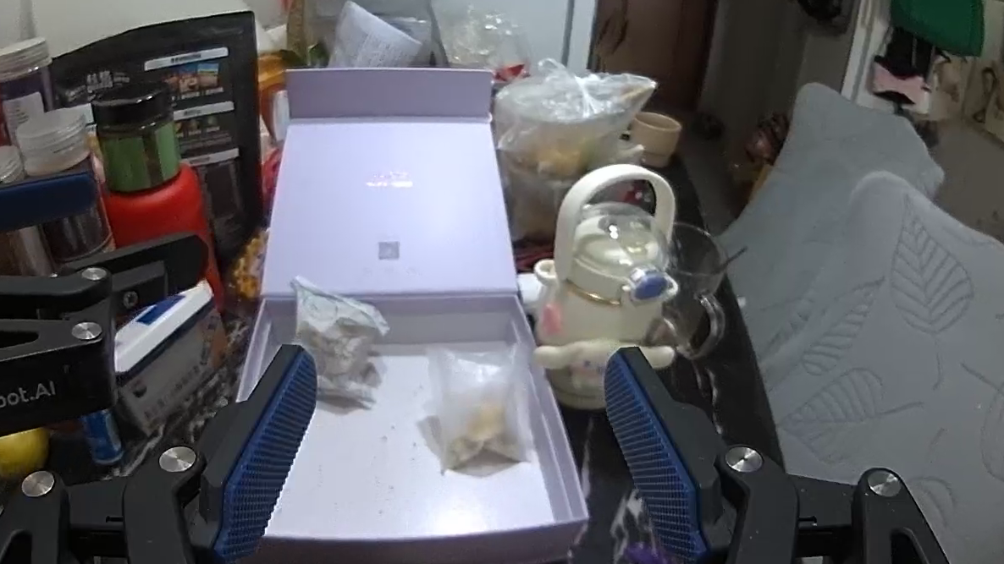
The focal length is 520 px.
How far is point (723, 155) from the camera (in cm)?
301.8
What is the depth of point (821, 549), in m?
0.056
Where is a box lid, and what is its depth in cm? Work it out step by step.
Position in the image: (388, 203)
Edge pixels: (277, 184), (499, 182)
Span in pixels = √((499 - 277)² + (184 - 182)²) = 222 px
Physical span ≈ 22.0 cm
Distance = focal length · physical span / span in pixels = 520 · 22.0 / 222 = 51.5 cm
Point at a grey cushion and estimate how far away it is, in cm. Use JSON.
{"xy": [841, 142], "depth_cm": 73.2}
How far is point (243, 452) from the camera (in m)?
0.076
